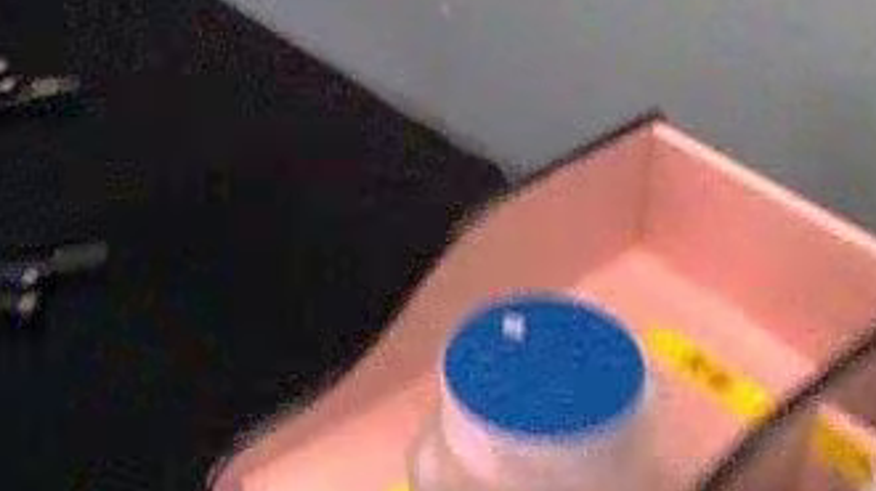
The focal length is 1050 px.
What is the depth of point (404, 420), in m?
0.331
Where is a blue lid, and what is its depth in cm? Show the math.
Position in the image: (542, 362)
Edge pixels: (444, 366), (643, 366)
Size in the image = 643 - 444 = 199 px
True size: about 5.0 cm
Distance = focal length * true size / size in the image = 1050 * 5.0 / 199 = 26.4 cm
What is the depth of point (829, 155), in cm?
40.5
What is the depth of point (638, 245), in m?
0.388
